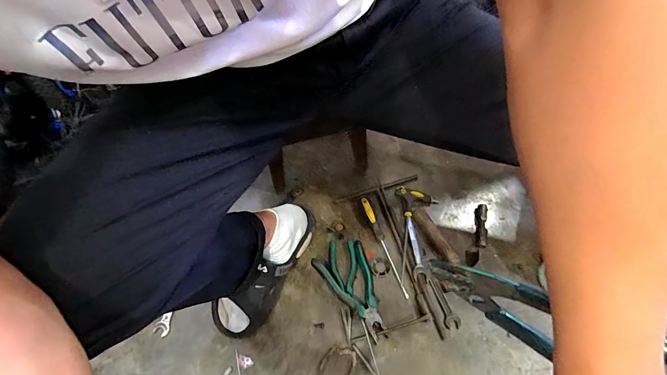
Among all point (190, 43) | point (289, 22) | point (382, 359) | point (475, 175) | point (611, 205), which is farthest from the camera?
point (475, 175)

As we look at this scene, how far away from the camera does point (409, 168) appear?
823 millimetres

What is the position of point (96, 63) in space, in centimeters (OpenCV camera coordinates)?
(-15.6, -8.2, 22.7)

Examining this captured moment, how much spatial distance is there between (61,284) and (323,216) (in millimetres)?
520

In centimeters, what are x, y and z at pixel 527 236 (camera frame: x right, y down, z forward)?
(42.1, 10.6, 74.8)

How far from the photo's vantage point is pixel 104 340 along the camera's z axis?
0.32m

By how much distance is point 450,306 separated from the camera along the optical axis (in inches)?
26.14

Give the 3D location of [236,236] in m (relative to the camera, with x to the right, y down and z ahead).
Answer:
(-0.141, 0.071, 0.501)

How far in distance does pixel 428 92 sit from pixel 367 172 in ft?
1.12

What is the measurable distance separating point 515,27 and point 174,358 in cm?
73.0

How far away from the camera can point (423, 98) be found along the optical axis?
47.7 centimetres

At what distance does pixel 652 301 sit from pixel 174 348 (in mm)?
709

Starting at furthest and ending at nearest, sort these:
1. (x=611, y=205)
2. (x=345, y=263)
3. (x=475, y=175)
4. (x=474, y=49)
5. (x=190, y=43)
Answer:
(x=475, y=175) > (x=345, y=263) > (x=474, y=49) > (x=190, y=43) > (x=611, y=205)

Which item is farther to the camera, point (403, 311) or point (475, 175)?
point (475, 175)

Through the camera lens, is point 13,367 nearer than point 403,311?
Yes

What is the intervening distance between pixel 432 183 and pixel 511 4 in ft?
2.10

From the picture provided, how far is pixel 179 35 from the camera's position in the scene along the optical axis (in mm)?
242

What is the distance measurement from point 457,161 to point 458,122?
0.36 m

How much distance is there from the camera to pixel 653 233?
0.578 feet

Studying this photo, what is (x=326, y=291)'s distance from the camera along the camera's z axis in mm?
690

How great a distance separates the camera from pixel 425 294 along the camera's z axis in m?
0.67

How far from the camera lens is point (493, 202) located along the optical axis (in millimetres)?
768

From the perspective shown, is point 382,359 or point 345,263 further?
point 345,263
